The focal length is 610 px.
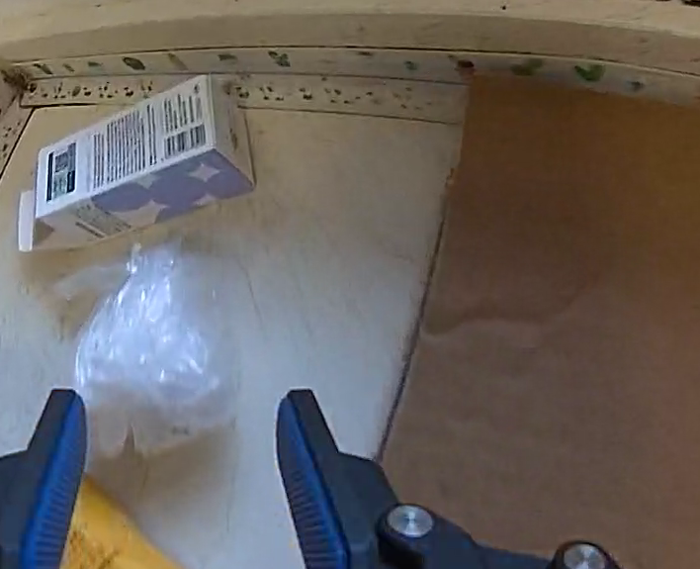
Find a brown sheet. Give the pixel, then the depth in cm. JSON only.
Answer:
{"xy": [652, 318], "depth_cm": 17.0}

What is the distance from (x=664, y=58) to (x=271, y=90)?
158 mm

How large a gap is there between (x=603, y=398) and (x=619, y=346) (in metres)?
0.02

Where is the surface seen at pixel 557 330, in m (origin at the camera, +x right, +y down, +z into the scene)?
(0.064, 0.014, 0.178)

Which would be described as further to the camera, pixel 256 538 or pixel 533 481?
pixel 256 538

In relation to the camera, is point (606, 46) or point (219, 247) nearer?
point (606, 46)

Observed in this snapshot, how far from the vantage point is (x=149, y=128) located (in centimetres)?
21.5

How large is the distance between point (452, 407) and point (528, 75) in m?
0.12

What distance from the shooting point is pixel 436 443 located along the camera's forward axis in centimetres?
17.9

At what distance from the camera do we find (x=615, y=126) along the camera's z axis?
190 millimetres

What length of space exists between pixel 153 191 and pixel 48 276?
7.8cm

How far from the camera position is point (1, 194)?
0.28m

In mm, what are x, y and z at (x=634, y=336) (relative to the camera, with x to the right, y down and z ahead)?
(88, 17, 170)

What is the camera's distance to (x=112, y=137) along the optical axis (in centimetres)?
21.9

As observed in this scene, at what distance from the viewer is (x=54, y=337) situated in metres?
0.24

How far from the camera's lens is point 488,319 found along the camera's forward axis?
0.19m

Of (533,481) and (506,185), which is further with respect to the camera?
(506,185)

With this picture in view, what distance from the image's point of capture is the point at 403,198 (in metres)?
0.21
